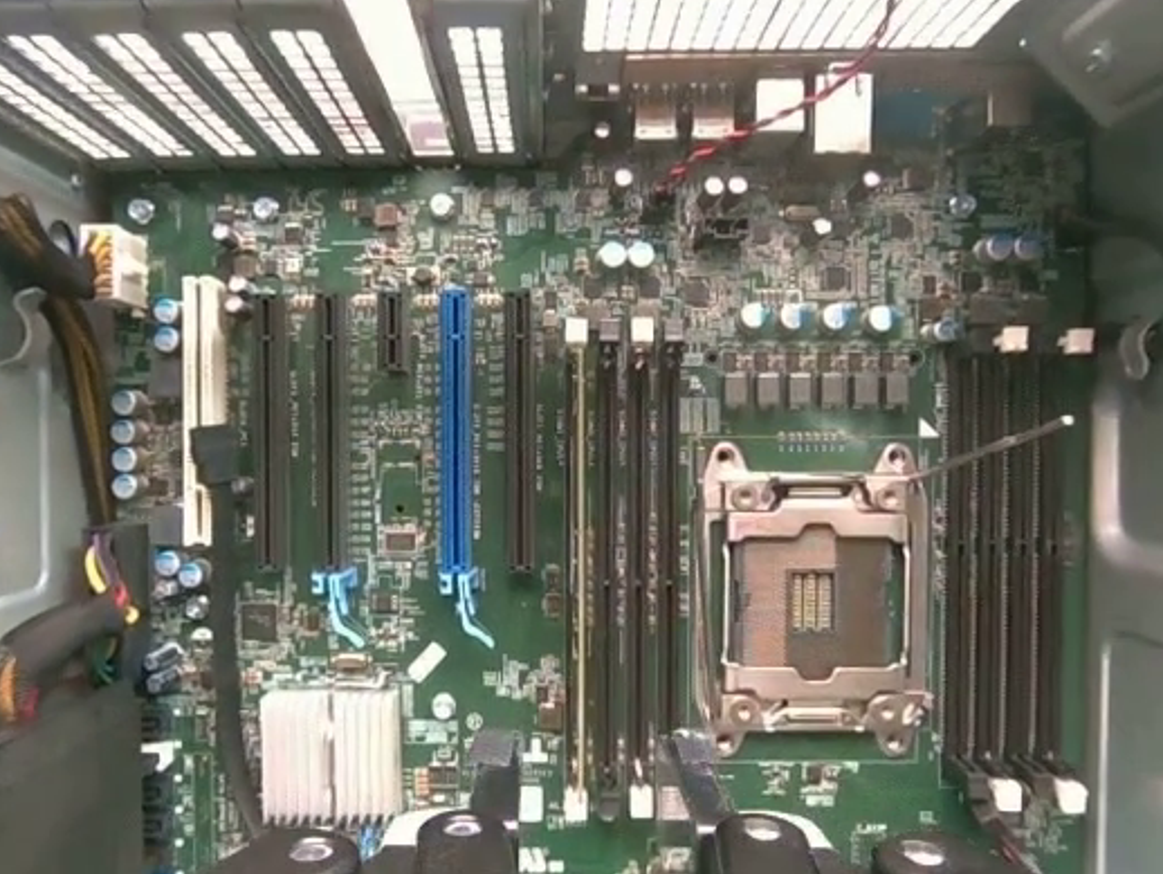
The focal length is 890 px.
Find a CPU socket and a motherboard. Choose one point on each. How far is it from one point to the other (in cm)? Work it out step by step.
CPU socket: pixel (813, 574), depth ≈ 28.9 cm
Motherboard: pixel (598, 430), depth ≈ 28.9 cm
Offset in the image plane ≈ 8.5 cm
Depth offset = 28.9 − 28.9 = 0.0 cm
Total distance = √(offset in the image plane² + depth offset²) = √(8.5² + 0.0²) = 8.5 cm
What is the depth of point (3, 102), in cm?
23.1
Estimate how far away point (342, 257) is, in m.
0.292
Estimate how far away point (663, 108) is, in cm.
27.4
